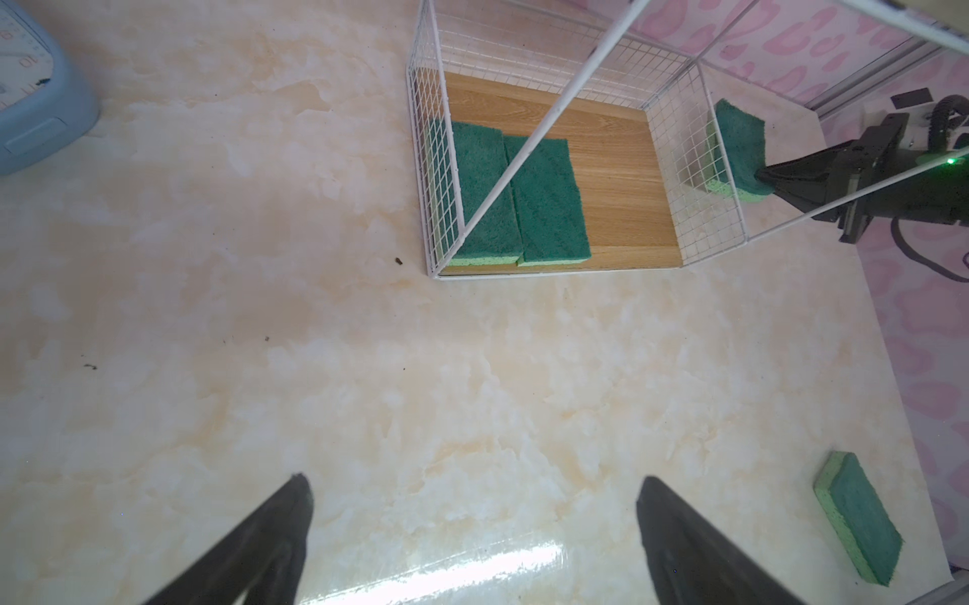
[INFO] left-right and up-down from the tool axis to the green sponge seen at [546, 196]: right 6.5 cm and up 2.8 cm
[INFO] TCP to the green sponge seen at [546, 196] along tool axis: 25.3 cm
